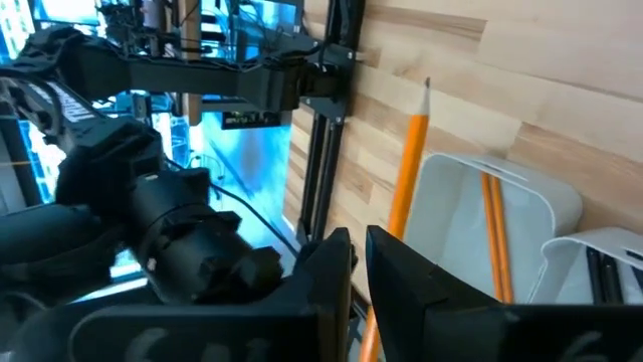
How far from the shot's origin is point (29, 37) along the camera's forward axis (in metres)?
0.361

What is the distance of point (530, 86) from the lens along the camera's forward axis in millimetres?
326

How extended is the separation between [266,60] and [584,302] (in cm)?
47.7

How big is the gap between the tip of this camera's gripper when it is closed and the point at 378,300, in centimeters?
2.6

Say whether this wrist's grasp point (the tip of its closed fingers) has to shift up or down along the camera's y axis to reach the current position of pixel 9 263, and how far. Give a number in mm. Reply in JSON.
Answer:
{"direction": "down", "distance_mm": 20}

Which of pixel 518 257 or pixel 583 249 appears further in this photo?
pixel 518 257

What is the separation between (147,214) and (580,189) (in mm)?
367

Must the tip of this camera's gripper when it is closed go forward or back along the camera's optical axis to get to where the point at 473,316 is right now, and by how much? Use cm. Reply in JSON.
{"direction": "back", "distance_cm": 6.8}

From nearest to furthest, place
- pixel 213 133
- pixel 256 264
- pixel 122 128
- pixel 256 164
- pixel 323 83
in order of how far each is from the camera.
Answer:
pixel 256 264 → pixel 122 128 → pixel 323 83 → pixel 256 164 → pixel 213 133

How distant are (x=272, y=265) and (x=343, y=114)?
41.4 cm

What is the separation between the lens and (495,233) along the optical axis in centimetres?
37.5

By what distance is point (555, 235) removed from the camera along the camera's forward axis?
0.262m

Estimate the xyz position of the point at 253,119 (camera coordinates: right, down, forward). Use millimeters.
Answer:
(-569, -519, 2600)

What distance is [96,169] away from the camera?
0.703 feet

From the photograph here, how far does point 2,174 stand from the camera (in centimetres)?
346.9

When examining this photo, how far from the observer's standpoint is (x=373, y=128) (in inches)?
20.94

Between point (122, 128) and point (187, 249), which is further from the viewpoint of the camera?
point (122, 128)

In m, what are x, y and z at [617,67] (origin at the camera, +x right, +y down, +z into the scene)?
(0.245, -0.097, 0.269)

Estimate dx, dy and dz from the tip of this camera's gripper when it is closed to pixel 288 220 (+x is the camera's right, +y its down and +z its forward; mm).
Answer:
(-101, 73, 711)

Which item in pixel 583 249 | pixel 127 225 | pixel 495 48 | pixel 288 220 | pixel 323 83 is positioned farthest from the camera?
pixel 288 220

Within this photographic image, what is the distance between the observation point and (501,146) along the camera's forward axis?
36.0 centimetres

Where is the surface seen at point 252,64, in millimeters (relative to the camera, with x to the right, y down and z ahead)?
(-106, -175, 475)

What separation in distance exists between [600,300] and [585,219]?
7.3 cm

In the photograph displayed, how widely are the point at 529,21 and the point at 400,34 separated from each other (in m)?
0.174

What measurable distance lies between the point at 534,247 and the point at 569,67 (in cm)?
18.1

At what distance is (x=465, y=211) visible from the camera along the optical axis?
410 millimetres

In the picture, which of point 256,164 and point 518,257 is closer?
point 518,257
